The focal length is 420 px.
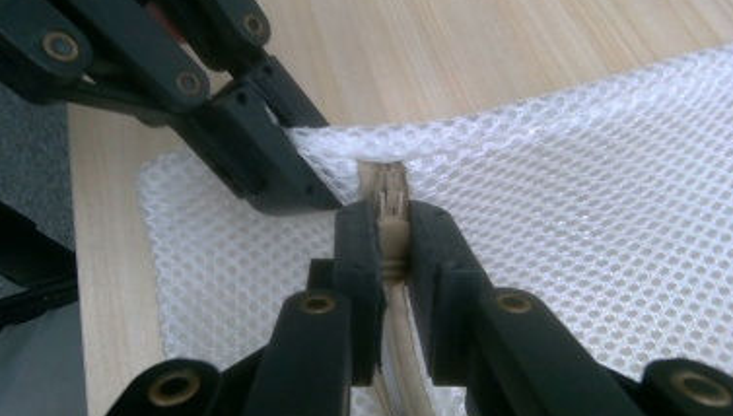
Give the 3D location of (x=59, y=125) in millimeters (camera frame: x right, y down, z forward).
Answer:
(-632, -170, 836)

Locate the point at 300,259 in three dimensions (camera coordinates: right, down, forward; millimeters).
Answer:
(-22, 17, 141)

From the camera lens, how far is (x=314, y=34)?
17.5cm

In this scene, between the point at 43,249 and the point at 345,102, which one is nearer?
the point at 345,102

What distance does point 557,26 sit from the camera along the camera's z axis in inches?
6.80

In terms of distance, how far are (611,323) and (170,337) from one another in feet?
0.46

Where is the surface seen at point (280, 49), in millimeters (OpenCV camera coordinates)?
(-36, -66, 173)

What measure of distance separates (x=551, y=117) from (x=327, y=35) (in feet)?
0.31

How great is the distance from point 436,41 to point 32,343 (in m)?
0.25

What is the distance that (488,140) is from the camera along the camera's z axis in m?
0.15

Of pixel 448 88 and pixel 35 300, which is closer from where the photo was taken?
pixel 448 88

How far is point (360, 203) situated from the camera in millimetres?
103

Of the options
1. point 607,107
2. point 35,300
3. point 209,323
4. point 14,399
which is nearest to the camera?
point 209,323

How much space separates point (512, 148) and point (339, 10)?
0.305ft

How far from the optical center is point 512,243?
0.472 feet

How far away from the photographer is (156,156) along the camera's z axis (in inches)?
6.23

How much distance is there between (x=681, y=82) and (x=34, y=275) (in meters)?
0.41

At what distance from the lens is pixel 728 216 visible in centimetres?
14.4

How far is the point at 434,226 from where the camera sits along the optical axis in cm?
8.9

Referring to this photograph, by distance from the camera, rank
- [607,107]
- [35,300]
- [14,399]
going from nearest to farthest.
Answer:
[607,107] → [14,399] → [35,300]

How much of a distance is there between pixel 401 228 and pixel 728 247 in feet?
0.38

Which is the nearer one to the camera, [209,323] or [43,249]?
[209,323]

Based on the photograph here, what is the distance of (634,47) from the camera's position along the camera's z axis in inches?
6.63
